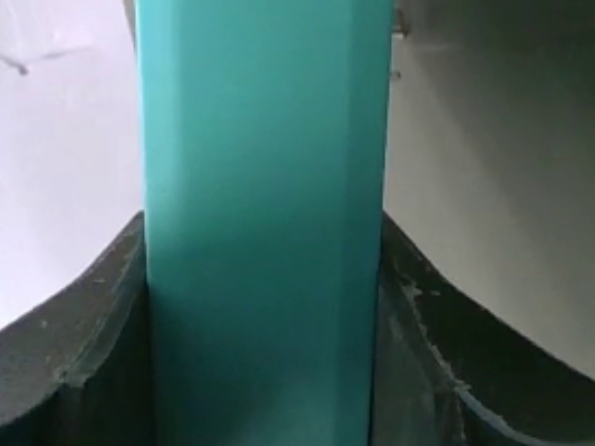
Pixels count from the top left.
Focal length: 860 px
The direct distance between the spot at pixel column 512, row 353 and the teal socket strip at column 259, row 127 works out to 0.037 m.
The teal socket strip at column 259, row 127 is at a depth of 0.099 m.
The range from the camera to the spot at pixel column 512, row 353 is 0.089 m.
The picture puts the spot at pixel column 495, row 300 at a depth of 0.195 m.
